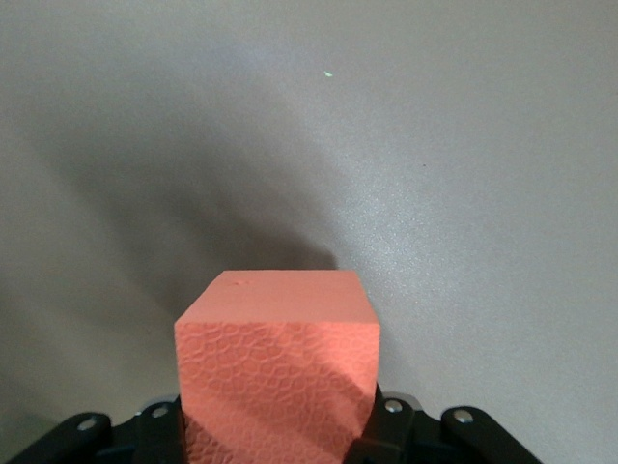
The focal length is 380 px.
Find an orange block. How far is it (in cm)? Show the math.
Position in the image: (277, 347)
Opposite edges: (179, 367), (377, 367)
Size in the image = 377 - 179 = 198 px
Actual size ~ 5.6 cm
Distance = focal length * actual size / size in the image = 380 * 5.6 / 198 = 10.7 cm
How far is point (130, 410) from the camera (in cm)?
19.2
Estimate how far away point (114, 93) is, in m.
0.175
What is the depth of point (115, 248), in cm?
18.3
